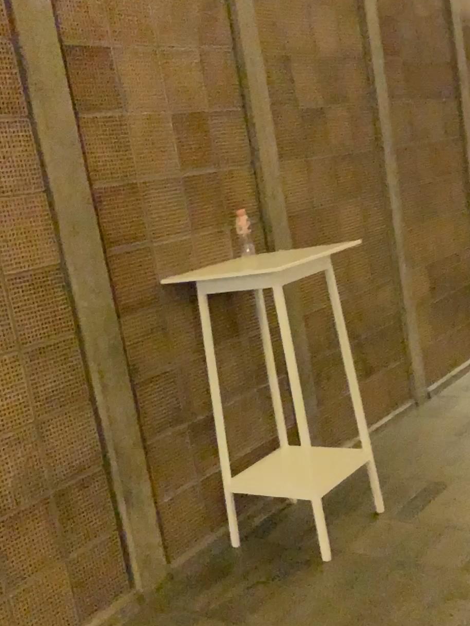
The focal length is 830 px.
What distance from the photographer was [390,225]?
4.78 metres

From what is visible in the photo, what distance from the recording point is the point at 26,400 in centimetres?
277

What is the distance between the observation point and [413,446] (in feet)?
14.0

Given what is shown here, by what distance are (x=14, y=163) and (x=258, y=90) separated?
149 centimetres

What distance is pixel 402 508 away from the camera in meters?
3.55

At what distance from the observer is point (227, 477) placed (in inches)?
138

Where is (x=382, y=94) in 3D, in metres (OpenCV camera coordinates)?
(0.85, -1.26, 4.80)

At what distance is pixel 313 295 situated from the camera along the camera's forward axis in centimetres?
407

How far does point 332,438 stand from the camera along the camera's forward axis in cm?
427

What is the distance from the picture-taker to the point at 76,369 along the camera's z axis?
9.68 feet

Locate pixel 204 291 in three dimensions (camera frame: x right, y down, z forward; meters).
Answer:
(-0.11, -0.08, 3.09)

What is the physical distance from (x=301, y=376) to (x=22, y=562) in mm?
1767

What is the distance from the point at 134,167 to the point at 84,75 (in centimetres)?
40

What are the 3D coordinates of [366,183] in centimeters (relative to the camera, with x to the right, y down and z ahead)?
(74, -73, 466)

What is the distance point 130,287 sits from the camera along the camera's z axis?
10.5 ft

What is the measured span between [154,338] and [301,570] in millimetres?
1074

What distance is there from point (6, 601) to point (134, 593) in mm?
584

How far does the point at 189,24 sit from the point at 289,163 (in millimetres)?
863
